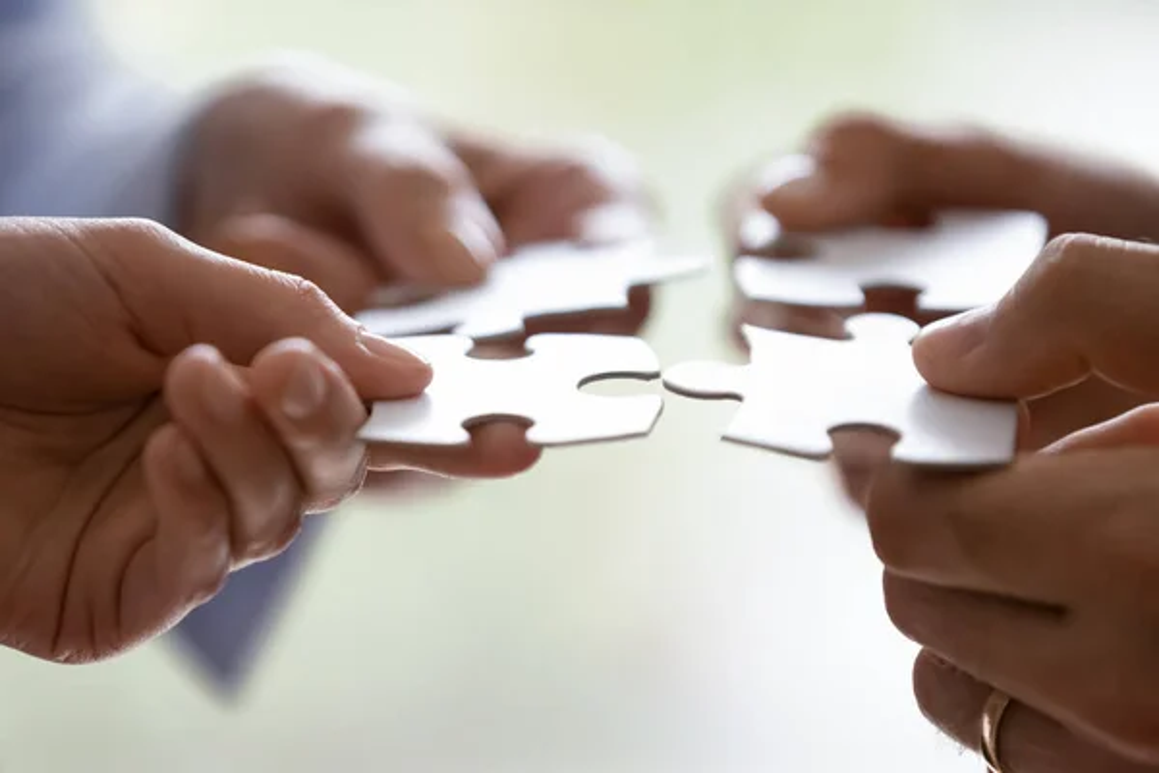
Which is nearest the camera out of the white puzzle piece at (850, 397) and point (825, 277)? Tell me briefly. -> The nearer one is the white puzzle piece at (850, 397).
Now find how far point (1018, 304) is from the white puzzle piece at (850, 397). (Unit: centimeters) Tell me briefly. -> Straight line: 3.5 centimeters.
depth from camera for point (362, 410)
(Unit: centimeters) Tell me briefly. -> Approximately 33.2 centimeters.
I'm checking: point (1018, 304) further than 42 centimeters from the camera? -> no
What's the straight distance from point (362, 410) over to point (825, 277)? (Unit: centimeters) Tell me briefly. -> Close to 14.3 centimeters.
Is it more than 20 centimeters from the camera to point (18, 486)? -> yes
